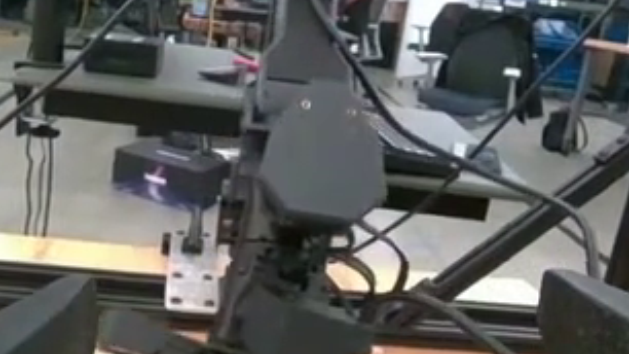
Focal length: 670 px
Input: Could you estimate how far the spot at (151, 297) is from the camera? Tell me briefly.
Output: About 62.6 cm from the camera.
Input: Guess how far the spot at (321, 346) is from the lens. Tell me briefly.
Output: Roughly 31.3 cm from the viewpoint.
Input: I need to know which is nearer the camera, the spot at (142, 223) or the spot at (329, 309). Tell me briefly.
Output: The spot at (329, 309), by the look of it.
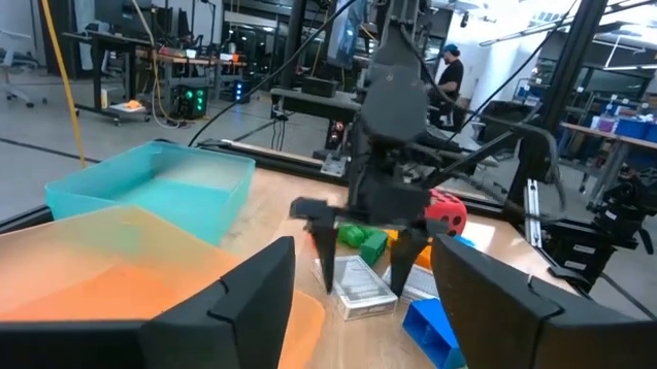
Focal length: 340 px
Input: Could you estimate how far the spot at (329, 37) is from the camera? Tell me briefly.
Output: About 119.6 cm from the camera.
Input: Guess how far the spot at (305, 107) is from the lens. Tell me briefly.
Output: Roughly 115.6 cm from the viewpoint.
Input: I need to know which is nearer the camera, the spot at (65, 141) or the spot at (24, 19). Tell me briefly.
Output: The spot at (65, 141), by the look of it.
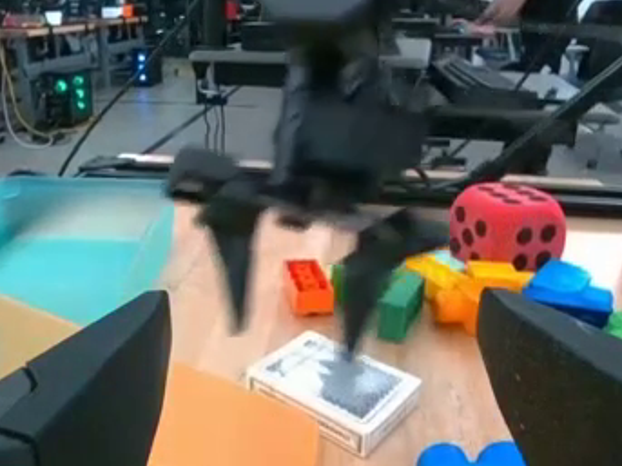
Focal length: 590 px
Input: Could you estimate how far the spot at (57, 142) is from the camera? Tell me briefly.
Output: About 405.1 cm from the camera.
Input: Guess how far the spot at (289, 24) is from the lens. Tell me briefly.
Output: Roughly 31.0 cm from the viewpoint.
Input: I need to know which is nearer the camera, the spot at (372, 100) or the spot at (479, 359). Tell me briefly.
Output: The spot at (372, 100), by the look of it.
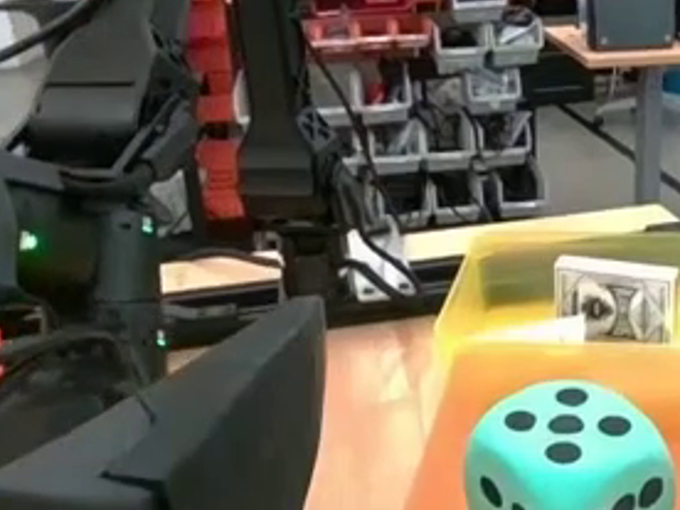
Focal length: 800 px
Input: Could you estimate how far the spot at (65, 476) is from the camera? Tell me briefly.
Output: About 6.7 cm from the camera.
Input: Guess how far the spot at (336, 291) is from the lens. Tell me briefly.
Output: Roughly 67.5 cm from the viewpoint.
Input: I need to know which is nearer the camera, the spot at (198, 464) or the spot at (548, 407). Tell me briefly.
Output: The spot at (198, 464), by the look of it.
